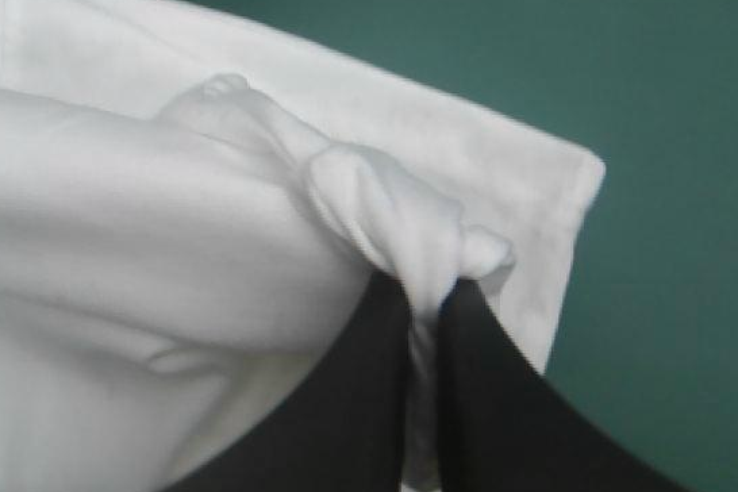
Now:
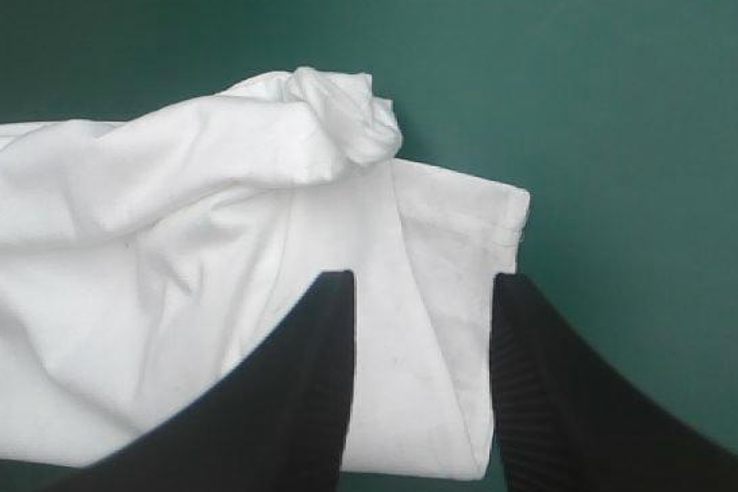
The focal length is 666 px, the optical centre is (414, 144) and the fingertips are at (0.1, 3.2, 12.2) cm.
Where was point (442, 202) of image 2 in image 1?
[490, 159]
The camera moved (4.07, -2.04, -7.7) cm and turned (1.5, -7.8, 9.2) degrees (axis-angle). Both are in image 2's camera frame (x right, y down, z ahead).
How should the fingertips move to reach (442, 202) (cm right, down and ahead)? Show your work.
In image 1: (490, 159)
Lens distortion: small
Without the rotation = (490, 159) rotated by (-1.5, 7.8, -9.2) degrees = (586, 157)
Parallax in x = 586 − 442 = 144 px
Pixels from centre = 586 − 414 = 172 px
Depth = (focal length × move right − pixels from centre × move ahead) ÷ parallax = (666 × 4.07 − 172 × (-7.7)) ÷ 144 = (2710.62 − (-1324.4)) ÷ 144 = 4035.02 ÷ 144 = 28.0 cm
Right of the camera = (x − centre x) × depth ÷ focal length = (442 − 414) × 28.0 ÷ 666 = 1.2 cm
Down from the camera = (y − centre y) × depth ÷ focal length = (202 − 144) × 28.0 ÷ 666 = 2.4 cm
From the fingertips = (right, down, depth) − fingertips = (1.2, 2.4, 28.0) − (0.1, 3.2, 12.2) = (1.1, -0.8, 15.8) cm
Between the fingers? no
